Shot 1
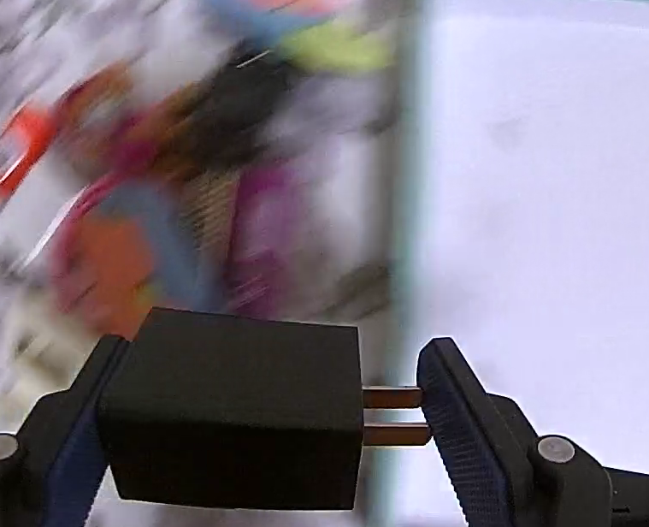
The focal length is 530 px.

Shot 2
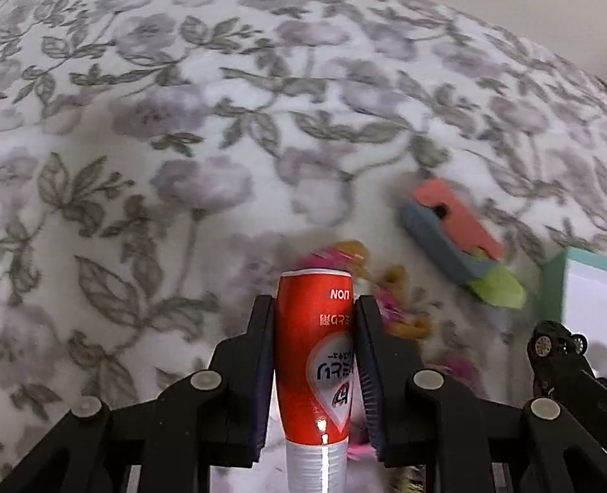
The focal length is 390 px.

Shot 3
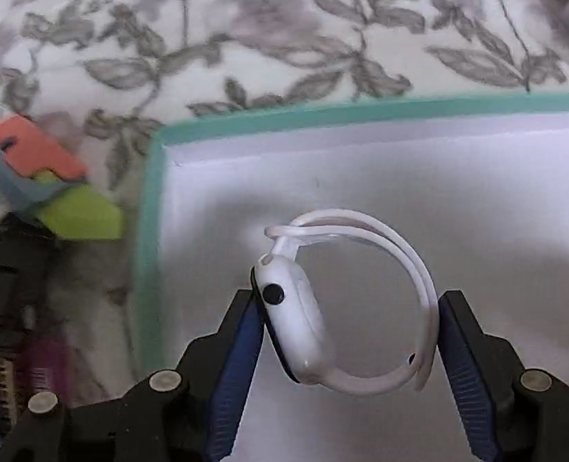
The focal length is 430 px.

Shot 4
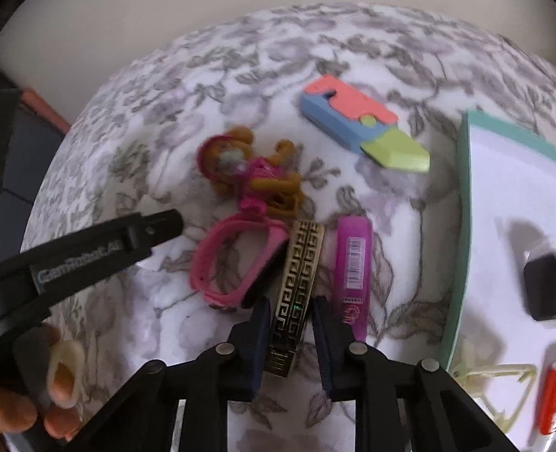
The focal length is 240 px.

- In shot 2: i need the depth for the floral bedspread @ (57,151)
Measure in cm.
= 24.7
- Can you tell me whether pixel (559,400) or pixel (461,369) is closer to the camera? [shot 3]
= pixel (559,400)
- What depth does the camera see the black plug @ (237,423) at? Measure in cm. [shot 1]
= 8.9
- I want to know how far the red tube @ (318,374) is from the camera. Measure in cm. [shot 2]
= 10.8
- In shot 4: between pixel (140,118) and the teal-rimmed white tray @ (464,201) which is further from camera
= pixel (140,118)
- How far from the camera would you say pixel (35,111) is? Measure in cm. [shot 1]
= 23.9
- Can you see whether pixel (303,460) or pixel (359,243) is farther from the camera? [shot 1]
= pixel (359,243)
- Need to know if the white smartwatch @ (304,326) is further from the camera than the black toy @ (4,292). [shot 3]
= no
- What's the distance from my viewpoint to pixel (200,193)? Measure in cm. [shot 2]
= 24.7
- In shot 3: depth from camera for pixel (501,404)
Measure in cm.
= 6.7
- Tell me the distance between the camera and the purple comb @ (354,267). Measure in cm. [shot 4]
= 11.5
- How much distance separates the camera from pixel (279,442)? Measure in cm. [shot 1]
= 9.1
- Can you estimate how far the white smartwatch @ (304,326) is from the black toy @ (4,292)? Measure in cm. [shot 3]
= 13.2
